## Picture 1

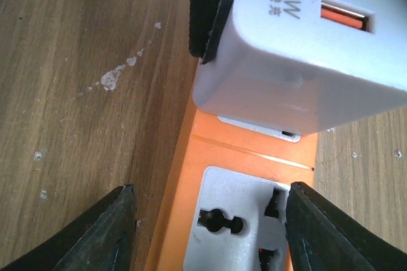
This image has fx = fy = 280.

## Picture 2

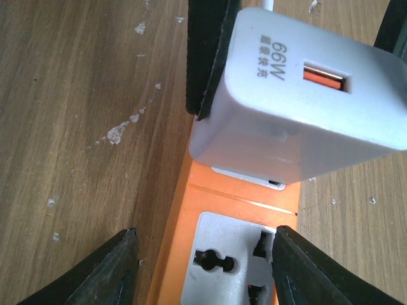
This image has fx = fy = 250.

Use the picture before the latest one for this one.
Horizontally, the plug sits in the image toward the right.
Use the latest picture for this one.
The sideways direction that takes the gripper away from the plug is left.
